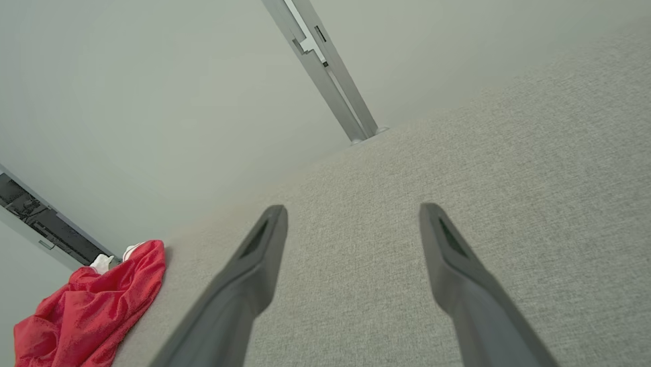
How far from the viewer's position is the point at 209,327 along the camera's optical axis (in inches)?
2.60

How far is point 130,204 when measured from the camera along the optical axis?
1.04 meters

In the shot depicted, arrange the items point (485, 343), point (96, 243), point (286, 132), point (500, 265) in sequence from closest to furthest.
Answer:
point (485, 343)
point (500, 265)
point (286, 132)
point (96, 243)

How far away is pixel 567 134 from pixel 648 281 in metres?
0.14

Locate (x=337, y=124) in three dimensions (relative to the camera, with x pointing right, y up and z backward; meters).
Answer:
(0.029, 0.140, -0.799)

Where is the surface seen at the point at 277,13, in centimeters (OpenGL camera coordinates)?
(-9.7, 34.4, -67.8)

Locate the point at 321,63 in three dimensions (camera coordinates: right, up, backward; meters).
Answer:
(-0.008, 0.260, -0.724)

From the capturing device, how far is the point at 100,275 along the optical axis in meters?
0.47

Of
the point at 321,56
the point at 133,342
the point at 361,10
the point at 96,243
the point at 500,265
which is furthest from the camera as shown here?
the point at 96,243

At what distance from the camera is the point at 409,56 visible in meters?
0.69

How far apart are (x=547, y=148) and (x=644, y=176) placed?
72 millimetres

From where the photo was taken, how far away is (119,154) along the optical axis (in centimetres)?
93.4

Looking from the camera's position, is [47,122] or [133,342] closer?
[133,342]

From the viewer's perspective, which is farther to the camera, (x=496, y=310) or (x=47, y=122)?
(x=47, y=122)

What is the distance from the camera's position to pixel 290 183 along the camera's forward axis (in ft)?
1.61

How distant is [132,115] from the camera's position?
2.810ft

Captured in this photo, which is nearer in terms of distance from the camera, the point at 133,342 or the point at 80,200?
the point at 133,342

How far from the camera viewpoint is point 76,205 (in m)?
1.07

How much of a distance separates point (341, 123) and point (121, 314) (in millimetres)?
572

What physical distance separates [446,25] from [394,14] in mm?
106

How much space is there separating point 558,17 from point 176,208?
1.07 meters

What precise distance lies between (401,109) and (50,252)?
3.236 feet

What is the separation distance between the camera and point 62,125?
35.42 inches
